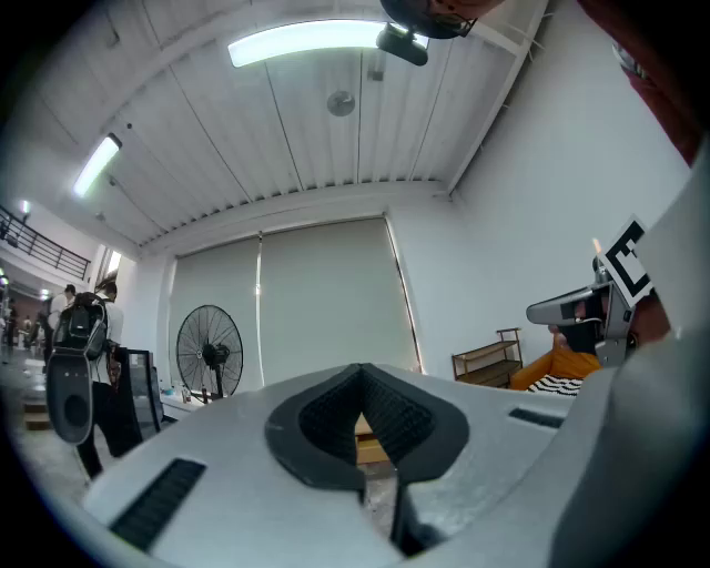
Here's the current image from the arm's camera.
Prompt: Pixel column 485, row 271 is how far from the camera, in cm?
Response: 180.7 cm

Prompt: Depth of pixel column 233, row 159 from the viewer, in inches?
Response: 50.7 in

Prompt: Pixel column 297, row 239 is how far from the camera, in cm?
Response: 208.9 cm

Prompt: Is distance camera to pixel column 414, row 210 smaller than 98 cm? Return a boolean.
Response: False

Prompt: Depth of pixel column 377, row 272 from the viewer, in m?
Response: 1.990 m

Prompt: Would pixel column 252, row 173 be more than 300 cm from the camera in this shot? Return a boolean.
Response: False

